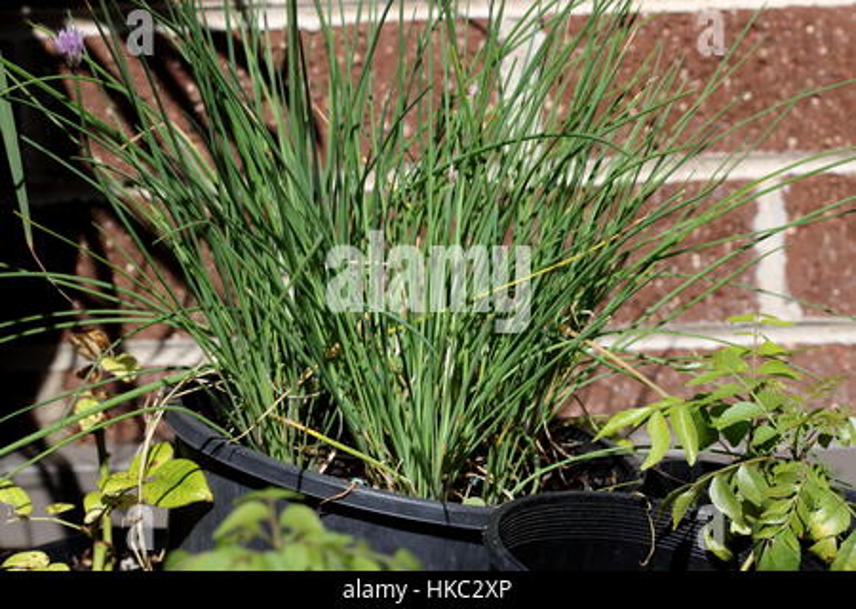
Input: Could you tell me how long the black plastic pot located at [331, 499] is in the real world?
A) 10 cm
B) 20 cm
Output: B
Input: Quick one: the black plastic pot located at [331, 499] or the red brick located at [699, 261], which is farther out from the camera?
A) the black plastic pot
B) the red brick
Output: B
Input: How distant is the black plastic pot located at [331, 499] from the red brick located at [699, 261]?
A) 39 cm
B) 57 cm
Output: A
